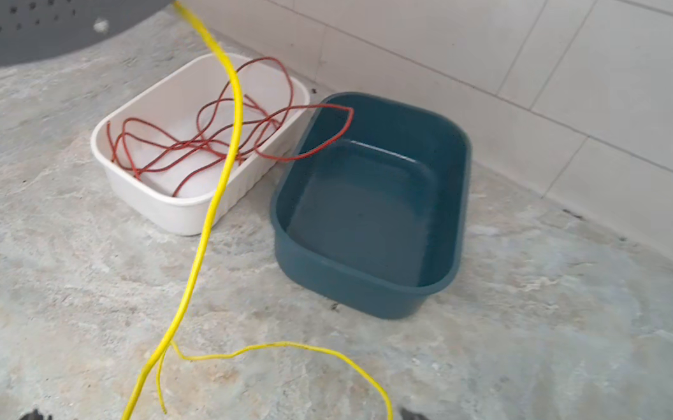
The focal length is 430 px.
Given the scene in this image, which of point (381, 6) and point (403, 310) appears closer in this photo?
point (403, 310)

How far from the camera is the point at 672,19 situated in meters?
0.463

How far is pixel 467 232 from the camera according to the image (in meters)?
0.513

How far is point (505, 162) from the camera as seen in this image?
606 mm

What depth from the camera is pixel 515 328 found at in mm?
447

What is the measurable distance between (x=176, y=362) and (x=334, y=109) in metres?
0.313

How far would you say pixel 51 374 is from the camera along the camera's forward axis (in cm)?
30.7

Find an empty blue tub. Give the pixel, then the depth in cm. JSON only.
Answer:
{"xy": [353, 293], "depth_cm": 38.7}

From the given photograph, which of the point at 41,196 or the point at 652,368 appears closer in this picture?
the point at 41,196

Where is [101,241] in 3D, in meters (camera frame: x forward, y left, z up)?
(0.394, 0.239, -0.032)

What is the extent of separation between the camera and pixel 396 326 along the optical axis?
1.368 ft

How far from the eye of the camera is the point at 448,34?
0.558 metres

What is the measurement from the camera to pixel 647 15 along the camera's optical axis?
1.539ft

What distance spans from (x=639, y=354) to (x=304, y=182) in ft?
1.070

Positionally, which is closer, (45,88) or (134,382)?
(134,382)

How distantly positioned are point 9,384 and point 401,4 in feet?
1.854

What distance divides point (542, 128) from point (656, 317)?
20.1 centimetres

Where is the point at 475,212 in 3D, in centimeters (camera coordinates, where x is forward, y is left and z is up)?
(53.6, -14.3, -0.3)
